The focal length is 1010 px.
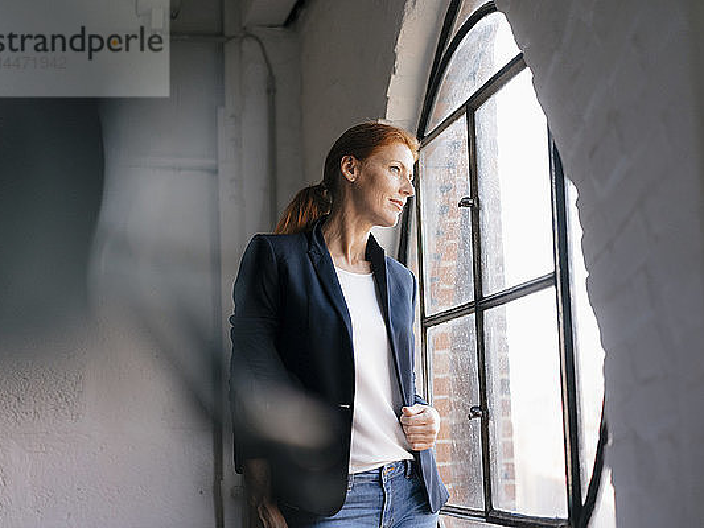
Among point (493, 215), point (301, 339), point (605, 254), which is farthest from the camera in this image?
point (493, 215)

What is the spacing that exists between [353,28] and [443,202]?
98 cm

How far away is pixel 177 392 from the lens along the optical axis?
471cm

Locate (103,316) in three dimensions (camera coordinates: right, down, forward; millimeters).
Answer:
(-1146, 241, 4697)

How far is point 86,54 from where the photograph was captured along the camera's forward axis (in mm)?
4954

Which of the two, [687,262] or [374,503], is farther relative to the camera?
[374,503]

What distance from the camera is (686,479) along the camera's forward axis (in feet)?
4.85

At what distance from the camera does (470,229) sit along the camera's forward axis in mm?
3225

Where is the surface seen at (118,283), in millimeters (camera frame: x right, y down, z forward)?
(-1082, 89, 4708)

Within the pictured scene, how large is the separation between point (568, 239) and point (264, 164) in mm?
2584

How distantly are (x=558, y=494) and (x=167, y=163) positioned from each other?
2889 millimetres

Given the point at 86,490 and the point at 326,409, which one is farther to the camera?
the point at 86,490

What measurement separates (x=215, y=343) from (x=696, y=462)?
3485 mm

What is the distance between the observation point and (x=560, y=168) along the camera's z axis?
2.56 metres

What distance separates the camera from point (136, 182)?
15.8 ft

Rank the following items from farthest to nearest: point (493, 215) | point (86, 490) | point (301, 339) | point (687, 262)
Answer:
1. point (86, 490)
2. point (493, 215)
3. point (301, 339)
4. point (687, 262)

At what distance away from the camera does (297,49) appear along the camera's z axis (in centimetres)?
500

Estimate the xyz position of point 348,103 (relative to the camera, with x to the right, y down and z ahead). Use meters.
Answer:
(-0.02, -0.66, 4.17)

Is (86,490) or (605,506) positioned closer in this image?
(605,506)

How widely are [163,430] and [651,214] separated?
137 inches

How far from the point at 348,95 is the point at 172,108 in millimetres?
1152

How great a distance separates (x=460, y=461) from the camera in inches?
129

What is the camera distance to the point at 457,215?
3366 millimetres
